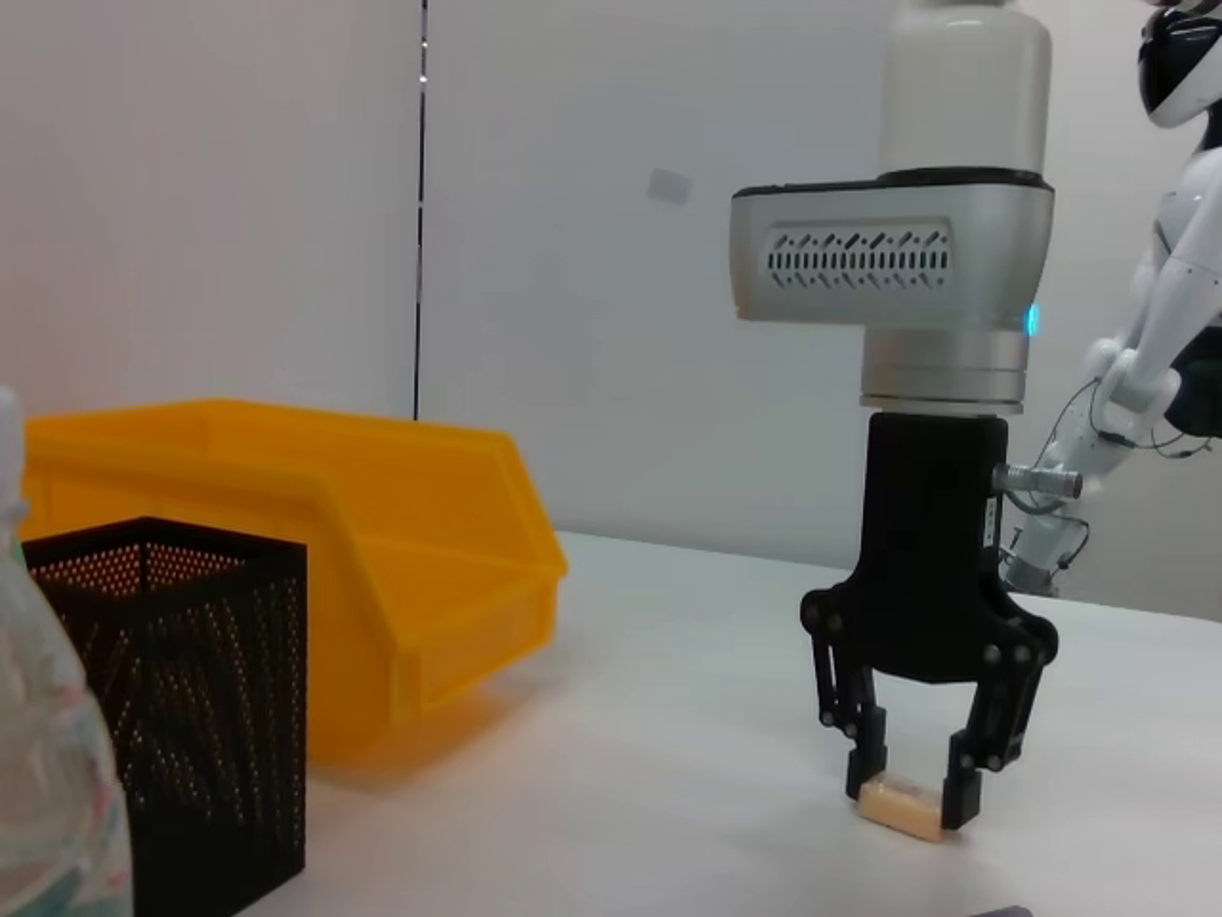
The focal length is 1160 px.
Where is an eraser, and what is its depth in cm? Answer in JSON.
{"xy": [900, 809], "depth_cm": 43.0}
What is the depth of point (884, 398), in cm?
39.0
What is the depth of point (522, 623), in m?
0.514
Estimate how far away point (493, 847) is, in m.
0.405
